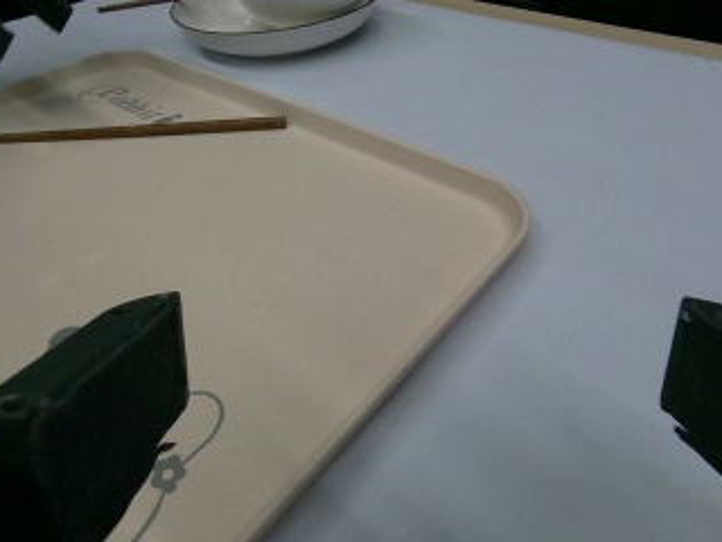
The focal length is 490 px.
Is point (601,150) less than 54cm from the camera? True or false? true
Is point (335,254) less than 52cm from the camera? True or false? true
Is point (339,272) less than 9.2cm from the camera? True or false? false
Is point (486,493) less than 6cm from the camera? True or false? false
